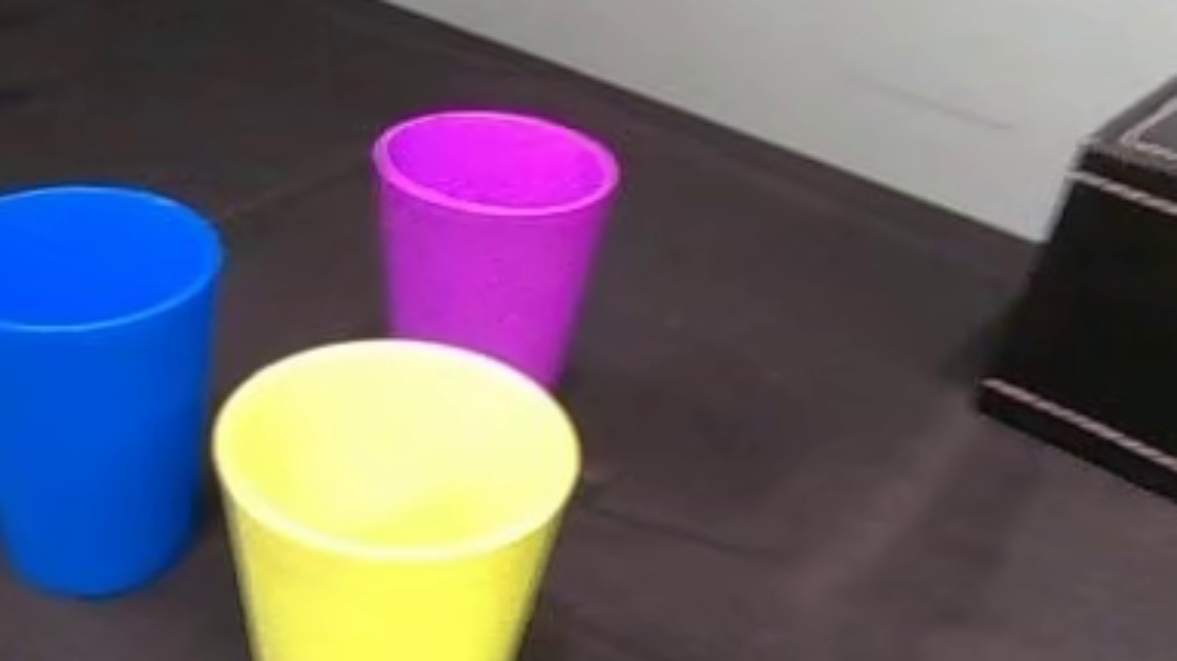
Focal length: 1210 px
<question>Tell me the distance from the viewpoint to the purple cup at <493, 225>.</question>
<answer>0.299m</answer>
